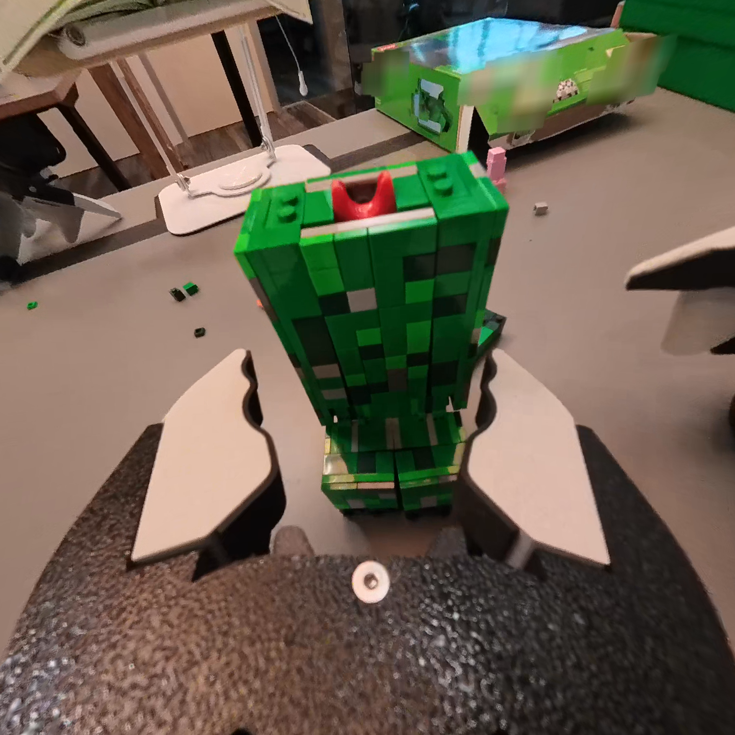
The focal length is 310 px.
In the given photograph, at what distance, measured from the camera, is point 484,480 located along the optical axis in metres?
0.071

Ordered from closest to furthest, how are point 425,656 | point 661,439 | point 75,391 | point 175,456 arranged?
point 425,656, point 175,456, point 661,439, point 75,391

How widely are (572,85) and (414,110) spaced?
0.641 feet

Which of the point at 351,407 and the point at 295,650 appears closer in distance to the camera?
the point at 295,650

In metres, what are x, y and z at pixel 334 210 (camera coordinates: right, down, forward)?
(-0.008, -0.041, 0.080)

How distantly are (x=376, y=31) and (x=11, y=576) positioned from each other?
3378 millimetres

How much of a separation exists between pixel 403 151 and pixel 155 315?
0.387m

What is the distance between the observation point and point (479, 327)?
102mm

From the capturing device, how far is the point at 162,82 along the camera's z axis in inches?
103.36

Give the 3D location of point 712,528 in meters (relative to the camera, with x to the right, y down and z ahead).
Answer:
(0.164, 0.076, 0.146)

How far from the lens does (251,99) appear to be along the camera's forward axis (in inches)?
115.53

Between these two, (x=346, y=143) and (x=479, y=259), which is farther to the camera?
(x=346, y=143)

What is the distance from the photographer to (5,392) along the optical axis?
0.260 m

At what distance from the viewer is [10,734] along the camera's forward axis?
0.039 metres

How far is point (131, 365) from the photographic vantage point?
0.853 ft

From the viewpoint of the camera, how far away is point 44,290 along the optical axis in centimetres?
34.7

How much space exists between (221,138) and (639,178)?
11.617 ft

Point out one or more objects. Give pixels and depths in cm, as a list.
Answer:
- grey table (99, 397): 24.3 cm
